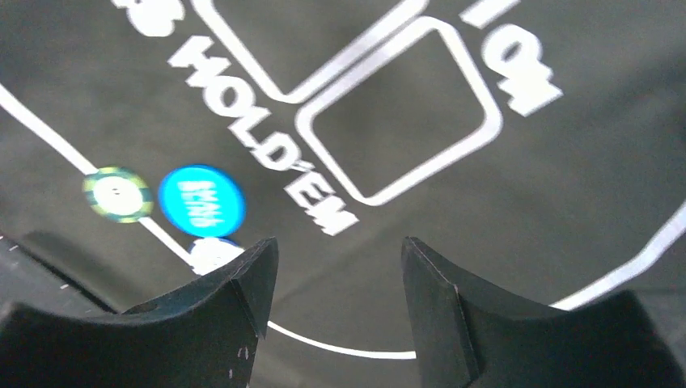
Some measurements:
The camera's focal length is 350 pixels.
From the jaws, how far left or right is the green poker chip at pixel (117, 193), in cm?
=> left 14.2 cm
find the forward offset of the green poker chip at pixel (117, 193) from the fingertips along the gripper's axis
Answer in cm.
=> 6.5 cm
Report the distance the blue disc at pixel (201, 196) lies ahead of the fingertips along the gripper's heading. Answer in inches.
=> 2.4 in
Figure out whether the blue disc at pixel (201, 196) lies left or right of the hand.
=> left
